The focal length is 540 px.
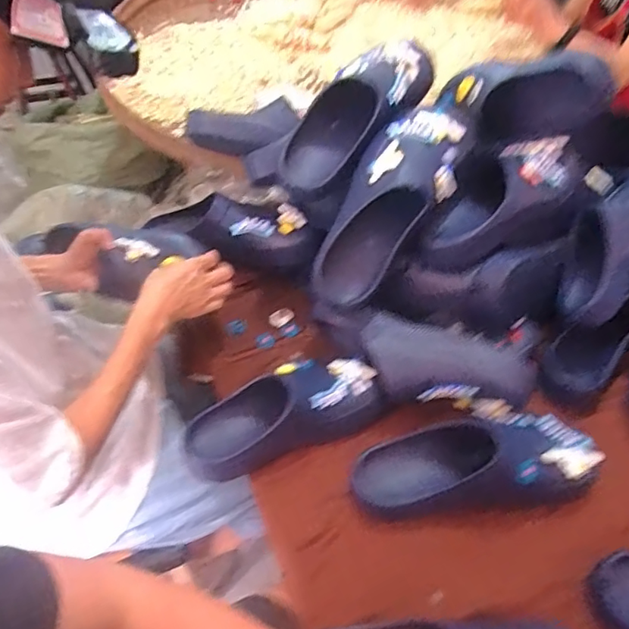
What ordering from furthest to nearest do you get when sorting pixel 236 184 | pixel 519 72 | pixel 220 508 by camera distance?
1. pixel 236 184
2. pixel 220 508
3. pixel 519 72

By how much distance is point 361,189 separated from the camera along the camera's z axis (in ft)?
2.229

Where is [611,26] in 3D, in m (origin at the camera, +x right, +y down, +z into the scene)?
(0.719, -0.699, 1.306)

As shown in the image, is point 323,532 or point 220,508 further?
point 220,508

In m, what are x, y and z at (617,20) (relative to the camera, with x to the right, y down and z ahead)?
(0.724, -0.703, 1.289)

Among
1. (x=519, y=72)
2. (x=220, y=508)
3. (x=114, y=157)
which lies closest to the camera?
(x=519, y=72)

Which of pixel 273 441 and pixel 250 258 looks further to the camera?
pixel 250 258

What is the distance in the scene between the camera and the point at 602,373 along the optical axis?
741 mm

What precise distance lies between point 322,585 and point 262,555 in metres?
0.635

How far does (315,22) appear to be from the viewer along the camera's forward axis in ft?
4.623

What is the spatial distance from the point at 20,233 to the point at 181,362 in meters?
0.841

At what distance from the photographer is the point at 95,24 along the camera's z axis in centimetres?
54.7

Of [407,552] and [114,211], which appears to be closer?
[407,552]

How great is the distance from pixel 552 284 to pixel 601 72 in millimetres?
285

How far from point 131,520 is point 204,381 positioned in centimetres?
24.9

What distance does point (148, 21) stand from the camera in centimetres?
159.1

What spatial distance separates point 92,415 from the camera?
632 mm

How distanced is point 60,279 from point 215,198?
25.9 cm

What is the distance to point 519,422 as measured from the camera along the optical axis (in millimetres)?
670

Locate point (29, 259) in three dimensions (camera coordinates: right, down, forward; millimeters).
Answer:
(-416, -80, 785)

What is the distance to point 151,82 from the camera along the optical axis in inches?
50.20

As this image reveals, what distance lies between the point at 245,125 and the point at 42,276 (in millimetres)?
387

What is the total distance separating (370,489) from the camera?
636 mm
